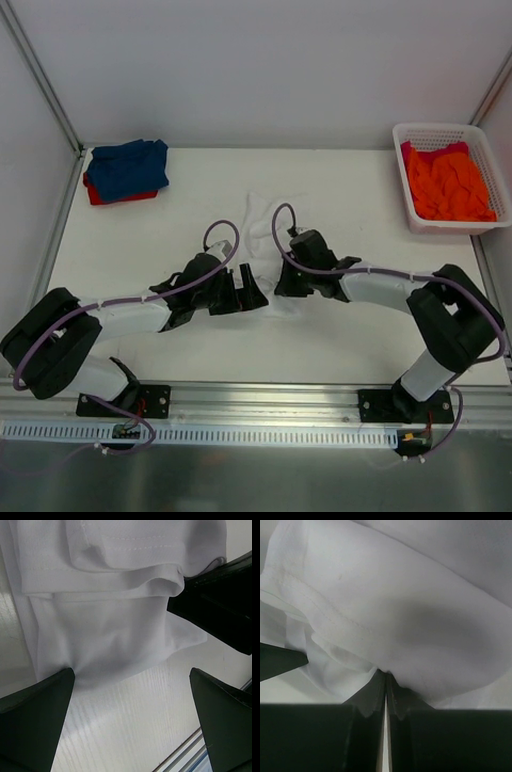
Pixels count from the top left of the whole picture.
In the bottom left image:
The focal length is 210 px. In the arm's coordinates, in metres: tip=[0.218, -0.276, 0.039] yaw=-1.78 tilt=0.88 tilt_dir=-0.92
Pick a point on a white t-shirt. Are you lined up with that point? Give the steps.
White t-shirt: at (116, 641)
Where the gripper would land, going straight down: (107, 663)
Gap right in the image ≈ 0.008 m
Gap up in the image ≈ 0.017 m
Image right, in the arm's axes = (cos(yaw), sin(yaw)) = (cos(-1.78), sin(-1.78)) = (-0.208, -0.978)
Image up, in the arm's axes = (-sin(yaw), cos(yaw)) = (0.978, -0.208)
Move = gap right × image right + gap up × image up = 0.008 × (-0.208, -0.978) + 0.017 × (0.978, -0.208) = (0.015, -0.011) m
New position = tip + move = (0.218, -0.276) + (0.015, -0.011) = (0.233, -0.287) m
Distance to move = √(0.015² + (-0.011)²) = 0.019 m
Lined up (within 0.02 m)? 0.019 < 0.02, so yes
